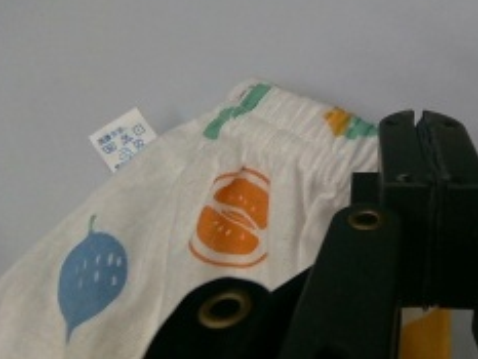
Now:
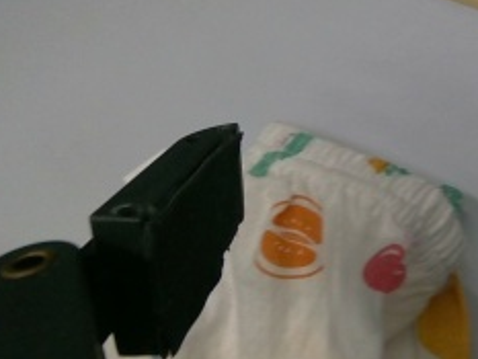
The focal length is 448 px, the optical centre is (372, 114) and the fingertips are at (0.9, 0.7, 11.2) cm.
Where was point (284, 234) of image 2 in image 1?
[226, 213]
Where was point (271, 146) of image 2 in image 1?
[231, 102]
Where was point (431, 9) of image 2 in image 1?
out of view
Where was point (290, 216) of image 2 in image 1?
[236, 192]
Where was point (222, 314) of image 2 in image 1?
[148, 296]
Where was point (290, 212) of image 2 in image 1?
[236, 187]
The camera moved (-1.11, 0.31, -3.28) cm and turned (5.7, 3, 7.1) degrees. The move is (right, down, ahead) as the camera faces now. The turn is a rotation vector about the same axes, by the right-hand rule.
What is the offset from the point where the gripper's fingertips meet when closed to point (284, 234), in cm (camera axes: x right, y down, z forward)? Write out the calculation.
Same point in image 1: (226, 213)
Lens distortion: small
Without the rotation = (226, 213) rotated by (-5.7, -3, -7.1) degrees = (212, 283)
Shift in x = 212 - 284 = -72 px
Pixels from centre = 212 - 372 = -160 px
Depth = (focal length * move right - pixels from centre * move ahead) / shift = (448 * (-1.11) - (-160) * (-3.28)) / (-72) = (-497.28 - 524.8) / (-72) = -1022.08 / (-72) = 14.2 cm
Right of the camera = (x - centre x) * depth / focal length = (284 - 372) * 14.2 / 448 = -2.8 cm
Down from the camera = (y - centre y) * depth / focal length = (234 - 114) * 14.2 / 448 = 3.8 cm
From the fingertips = (right, down, depth) - fingertips = (-2.8, 3.8, 14.2) - (0.9, 0.7, 11.2) = (-3.7, 3.1, 3.0) cm
Between the fingers? no
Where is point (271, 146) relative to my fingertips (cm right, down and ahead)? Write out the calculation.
Same point in image 1: (231, 102)
Lens distortion: small
Without the rotation = (231, 102) rotated by (-5.7, -3, -7.1) degrees = (207, 166)
Shift in x = 207 - 271 = -64 px
Pixels from centre = 207 - 372 = -165 px
Depth = (focal length * move right - pixels from centre * move ahead) / shift = (448 * (-1.11) - (-165) * (-3.28)) / (-64) = (-497.28 - 541.2) / (-64) = -1038.48 / (-64) = 16.2 cm
Right of the camera = (x - centre x) * depth / focal length = (271 - 372) * 16.2 / 448 = -3.7 cm
Down from the camera = (y - centre y) * depth / focal length = (146 - 114) * 16.2 / 448 = 1.2 cm
From the fingertips = (right, down, depth) - fingertips = (-3.7, 1.2, 16.2) - (0.9, 0.7, 11.2) = (-4.6, 0.5, 5.0) cm
Between the fingers? no
